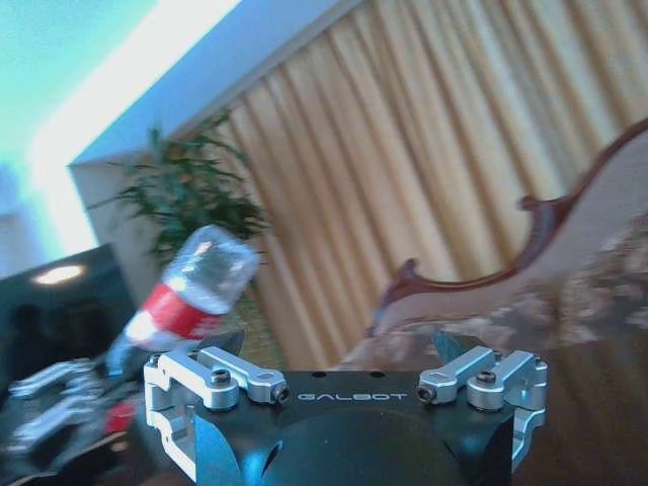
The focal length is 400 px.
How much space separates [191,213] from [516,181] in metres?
1.739

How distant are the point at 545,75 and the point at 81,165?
110.22 inches

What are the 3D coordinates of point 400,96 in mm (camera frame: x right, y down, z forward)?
(469, -868, 2296)

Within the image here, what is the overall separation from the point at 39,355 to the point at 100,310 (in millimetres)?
373

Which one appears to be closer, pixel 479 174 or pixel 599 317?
pixel 599 317

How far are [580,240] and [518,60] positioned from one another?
104.6 cm

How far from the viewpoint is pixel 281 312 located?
2.926 meters

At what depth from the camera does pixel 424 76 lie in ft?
7.270

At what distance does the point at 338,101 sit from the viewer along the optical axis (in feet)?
8.127

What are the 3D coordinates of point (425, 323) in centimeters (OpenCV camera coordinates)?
(43.7, 32.0, 163.4)

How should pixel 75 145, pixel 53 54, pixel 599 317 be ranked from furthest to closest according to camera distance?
1. pixel 75 145
2. pixel 53 54
3. pixel 599 317

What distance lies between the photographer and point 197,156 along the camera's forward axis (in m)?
2.260

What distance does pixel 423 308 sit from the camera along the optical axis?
177.9cm

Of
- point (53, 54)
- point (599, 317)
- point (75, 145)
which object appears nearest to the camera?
point (599, 317)

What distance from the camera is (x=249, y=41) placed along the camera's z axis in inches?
83.47

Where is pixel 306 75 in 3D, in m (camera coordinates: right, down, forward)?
(-0.086, -1.101, 2.548)

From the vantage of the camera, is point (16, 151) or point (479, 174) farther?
point (16, 151)

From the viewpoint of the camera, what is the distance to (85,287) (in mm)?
2308

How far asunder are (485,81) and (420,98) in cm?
34.9

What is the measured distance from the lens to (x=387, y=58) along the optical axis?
229.6 cm

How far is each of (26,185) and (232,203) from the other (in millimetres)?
1689

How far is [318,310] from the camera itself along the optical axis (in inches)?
109.55

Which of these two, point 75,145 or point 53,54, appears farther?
point 75,145
